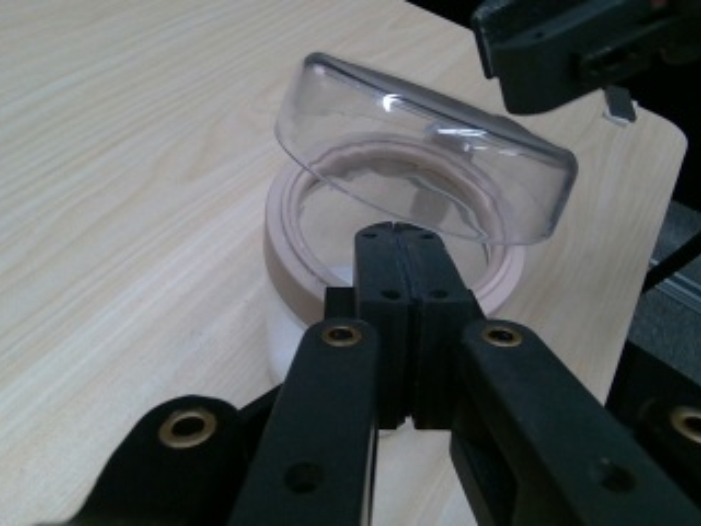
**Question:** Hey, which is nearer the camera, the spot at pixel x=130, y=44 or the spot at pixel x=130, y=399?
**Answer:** the spot at pixel x=130, y=399

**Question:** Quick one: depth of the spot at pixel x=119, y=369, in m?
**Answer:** 0.20 m

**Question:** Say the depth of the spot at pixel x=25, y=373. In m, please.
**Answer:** 0.19 m

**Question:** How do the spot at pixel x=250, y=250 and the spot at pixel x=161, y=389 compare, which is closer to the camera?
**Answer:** the spot at pixel x=161, y=389

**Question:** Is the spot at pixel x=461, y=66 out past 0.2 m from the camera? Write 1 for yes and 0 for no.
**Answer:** 1

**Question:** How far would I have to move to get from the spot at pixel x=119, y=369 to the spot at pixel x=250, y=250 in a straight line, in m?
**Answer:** 0.08 m

